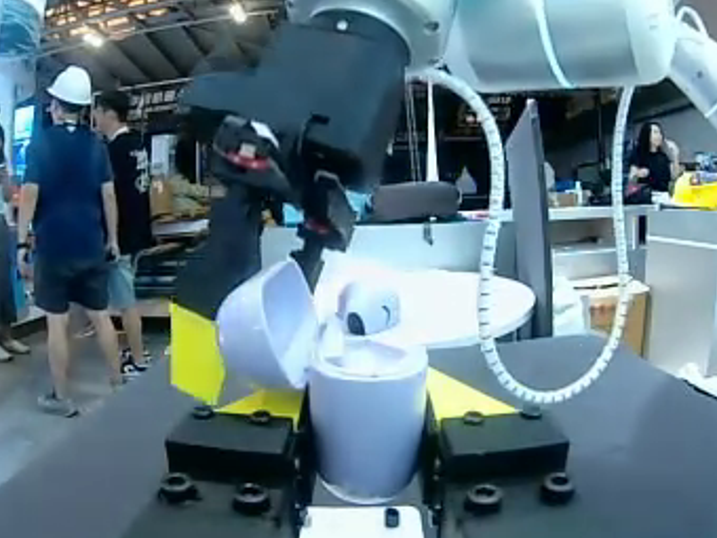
Query: Say whether the spot at pixel (237, 224) is located less than 27cm from the camera that shot this. (yes/no)
Result: yes
Query: I want to know how far the spot at pixel (281, 98) is from the camera. Measure in centimetres. Digits only.
Result: 18.5
Query: By how much does the camera's distance to the spot at pixel (11, 309) exceed its distance to the spot at pixel (150, 460)? Measure in centimetres. Digits only.
Result: 198.1
Query: What is the depth value of the spot at pixel (112, 437)? Measure in centimetres. Digits only.
Result: 37.7
Query: Where along the depth axis is the spot at pixel (418, 199), counting from the camera? Measure in centimetres. Digits only.
Result: 141.3
